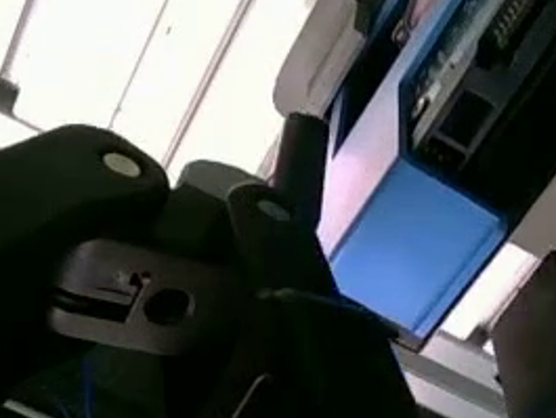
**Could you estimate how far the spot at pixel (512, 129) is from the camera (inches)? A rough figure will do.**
5 inches

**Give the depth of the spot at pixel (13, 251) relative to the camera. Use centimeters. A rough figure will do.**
9 centimeters

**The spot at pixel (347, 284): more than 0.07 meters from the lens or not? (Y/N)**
Y

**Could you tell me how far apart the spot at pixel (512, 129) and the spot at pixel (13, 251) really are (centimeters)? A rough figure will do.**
8 centimeters

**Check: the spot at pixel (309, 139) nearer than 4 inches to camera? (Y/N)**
N

